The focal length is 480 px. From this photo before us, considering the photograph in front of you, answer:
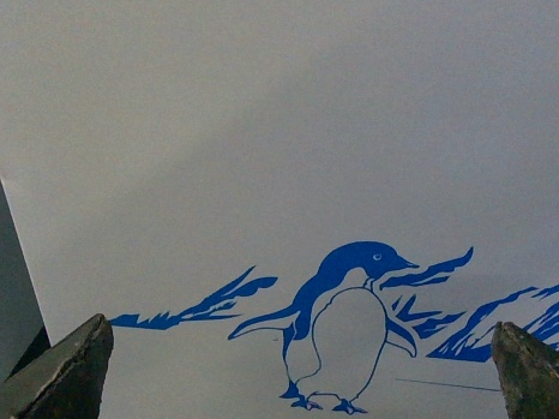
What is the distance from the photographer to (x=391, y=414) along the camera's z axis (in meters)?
0.289

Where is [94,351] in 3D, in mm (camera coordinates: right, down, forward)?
(-35, 26, 87)

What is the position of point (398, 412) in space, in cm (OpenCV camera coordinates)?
(7.3, 12.3, 28.8)

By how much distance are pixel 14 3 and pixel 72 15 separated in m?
0.026

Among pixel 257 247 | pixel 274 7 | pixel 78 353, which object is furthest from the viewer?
pixel 257 247

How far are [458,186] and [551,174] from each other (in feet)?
0.129

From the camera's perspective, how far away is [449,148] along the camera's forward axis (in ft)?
0.703

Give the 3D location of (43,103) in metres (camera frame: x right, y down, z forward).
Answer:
(-0.110, -0.049, 0.220)

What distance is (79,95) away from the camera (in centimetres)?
21.7

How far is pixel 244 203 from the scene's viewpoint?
23.4 centimetres

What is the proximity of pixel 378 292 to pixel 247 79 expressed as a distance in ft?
0.411

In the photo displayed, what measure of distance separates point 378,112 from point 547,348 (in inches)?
5.42

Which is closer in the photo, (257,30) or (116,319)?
(257,30)

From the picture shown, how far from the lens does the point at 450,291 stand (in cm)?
24.6

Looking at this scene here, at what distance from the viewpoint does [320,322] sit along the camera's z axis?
0.858 feet

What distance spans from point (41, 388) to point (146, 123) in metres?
0.166

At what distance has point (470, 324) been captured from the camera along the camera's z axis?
253mm

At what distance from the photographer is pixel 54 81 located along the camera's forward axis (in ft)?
0.707

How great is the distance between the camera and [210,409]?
305 millimetres

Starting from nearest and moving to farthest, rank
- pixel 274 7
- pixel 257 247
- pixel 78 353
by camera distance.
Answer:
1. pixel 78 353
2. pixel 274 7
3. pixel 257 247

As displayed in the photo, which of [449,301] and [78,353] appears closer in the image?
[78,353]

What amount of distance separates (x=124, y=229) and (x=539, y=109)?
0.658ft

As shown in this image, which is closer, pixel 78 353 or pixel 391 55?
pixel 78 353
